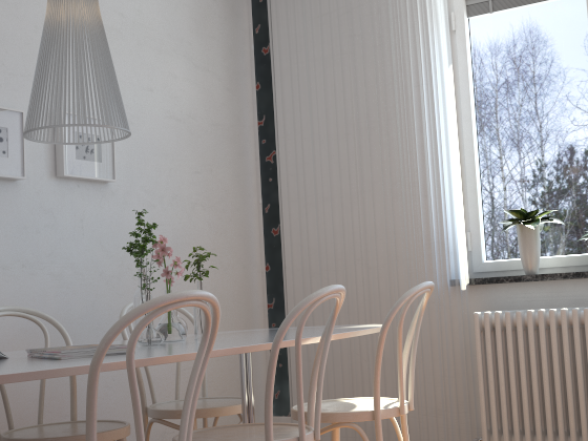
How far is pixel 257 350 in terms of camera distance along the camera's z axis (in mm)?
2507

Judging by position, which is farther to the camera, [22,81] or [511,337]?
[511,337]

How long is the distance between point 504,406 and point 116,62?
2319 millimetres

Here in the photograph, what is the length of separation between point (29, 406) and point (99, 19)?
171 centimetres

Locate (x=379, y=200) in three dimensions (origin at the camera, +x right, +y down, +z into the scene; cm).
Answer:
(43, -10, 462)

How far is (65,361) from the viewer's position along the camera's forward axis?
2.17 metres

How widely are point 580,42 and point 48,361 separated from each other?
321 centimetres

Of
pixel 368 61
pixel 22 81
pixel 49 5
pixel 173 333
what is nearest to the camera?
pixel 49 5

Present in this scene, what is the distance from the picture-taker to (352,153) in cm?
471

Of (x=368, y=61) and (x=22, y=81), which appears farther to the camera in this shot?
(x=368, y=61)

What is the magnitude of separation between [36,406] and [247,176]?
1847 mm

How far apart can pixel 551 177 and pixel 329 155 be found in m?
1.11

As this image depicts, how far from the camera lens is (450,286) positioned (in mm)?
4396

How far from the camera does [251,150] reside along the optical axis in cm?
509

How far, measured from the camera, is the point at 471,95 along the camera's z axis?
471 cm

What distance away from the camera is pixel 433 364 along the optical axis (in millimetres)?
4429

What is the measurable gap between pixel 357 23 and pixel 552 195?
4.29 feet

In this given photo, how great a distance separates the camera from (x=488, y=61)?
15.4 ft

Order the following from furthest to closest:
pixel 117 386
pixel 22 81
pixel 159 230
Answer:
1. pixel 159 230
2. pixel 117 386
3. pixel 22 81

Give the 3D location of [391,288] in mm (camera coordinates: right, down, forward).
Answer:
(477, 332, 4561)

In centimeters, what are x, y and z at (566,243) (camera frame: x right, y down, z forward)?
(131, 11, 446)

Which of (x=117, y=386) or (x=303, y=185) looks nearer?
(x=117, y=386)

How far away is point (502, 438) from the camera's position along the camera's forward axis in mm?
4140
